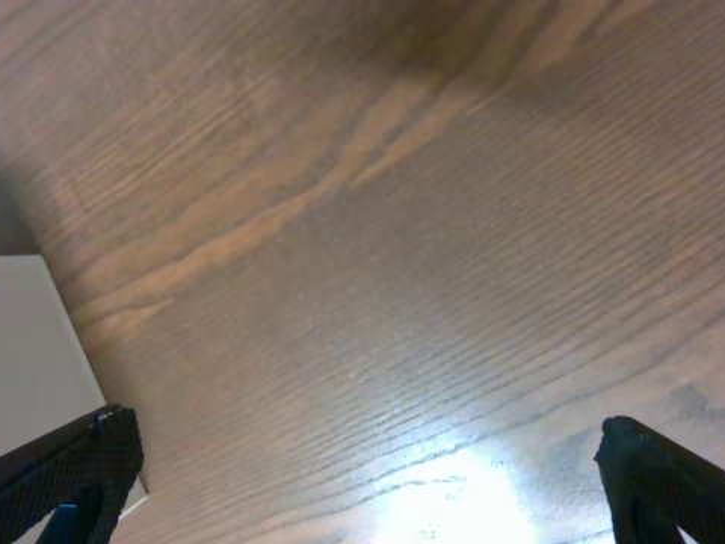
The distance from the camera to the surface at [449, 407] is 0.281m.
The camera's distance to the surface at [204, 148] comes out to 0.310m.
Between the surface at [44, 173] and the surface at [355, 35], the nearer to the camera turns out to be the surface at [355, 35].
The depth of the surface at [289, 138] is 0.296m.
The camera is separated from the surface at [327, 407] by 0.299m.
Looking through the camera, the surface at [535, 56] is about 0.260m away.
